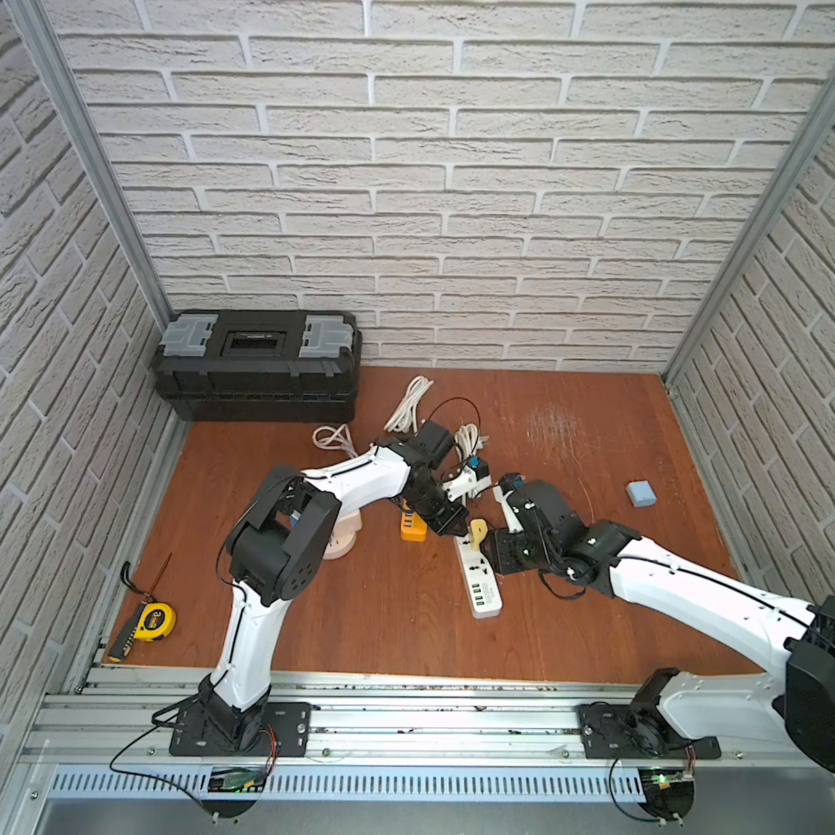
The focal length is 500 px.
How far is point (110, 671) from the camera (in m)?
0.832
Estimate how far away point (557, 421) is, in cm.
114.2
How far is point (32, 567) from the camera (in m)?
0.748
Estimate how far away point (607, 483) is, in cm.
104.6
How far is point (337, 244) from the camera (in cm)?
101.4
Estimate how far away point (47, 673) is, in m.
0.788
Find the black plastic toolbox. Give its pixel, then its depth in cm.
(208, 365), 100.5 cm
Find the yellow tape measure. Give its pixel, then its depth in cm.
(150, 621), 83.6 cm
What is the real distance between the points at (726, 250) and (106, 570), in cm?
135.7
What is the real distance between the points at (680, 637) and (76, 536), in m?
1.034
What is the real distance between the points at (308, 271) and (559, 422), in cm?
64.3
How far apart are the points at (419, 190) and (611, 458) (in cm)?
67.1
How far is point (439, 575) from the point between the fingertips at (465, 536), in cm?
8.5
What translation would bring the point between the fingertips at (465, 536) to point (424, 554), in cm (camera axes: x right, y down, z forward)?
-7.5, 3.8, 1.7
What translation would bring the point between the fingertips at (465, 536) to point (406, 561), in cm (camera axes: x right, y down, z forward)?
-10.9, 4.8, 0.5
